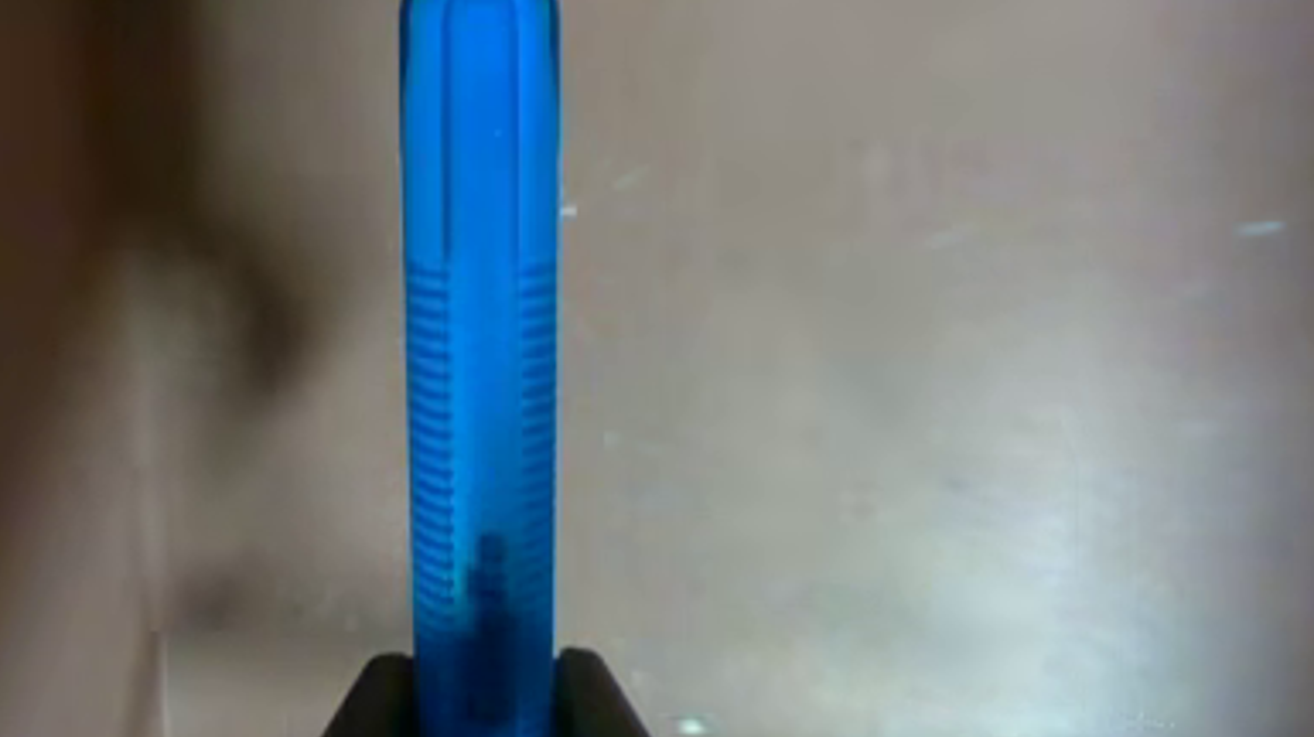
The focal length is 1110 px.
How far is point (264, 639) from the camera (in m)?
0.143
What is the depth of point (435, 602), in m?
0.080
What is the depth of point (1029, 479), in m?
0.130
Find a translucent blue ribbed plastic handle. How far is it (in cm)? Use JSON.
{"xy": [482, 110], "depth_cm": 7.1}
